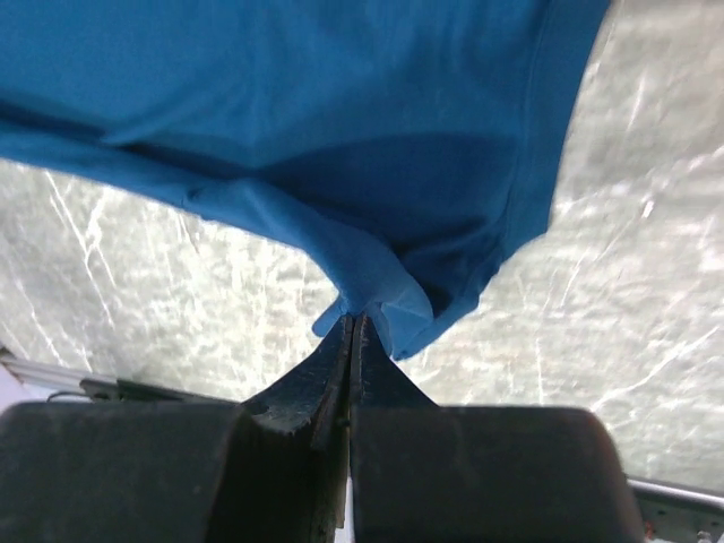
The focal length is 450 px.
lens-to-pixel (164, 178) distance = 332 millimeters.
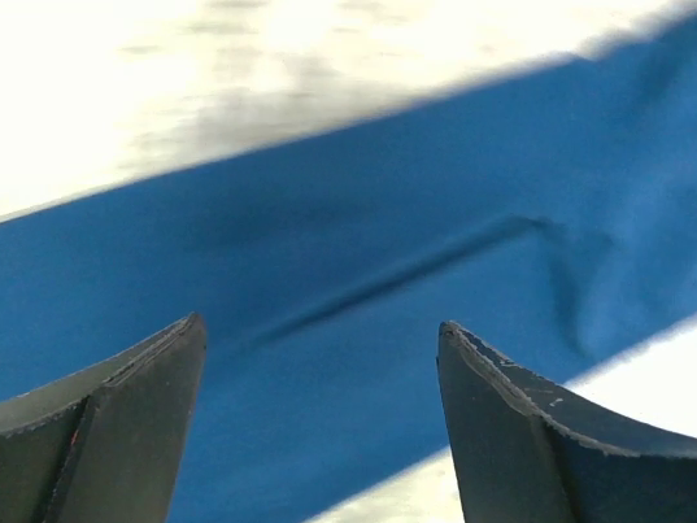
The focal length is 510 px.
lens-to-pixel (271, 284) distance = 244 millimeters.
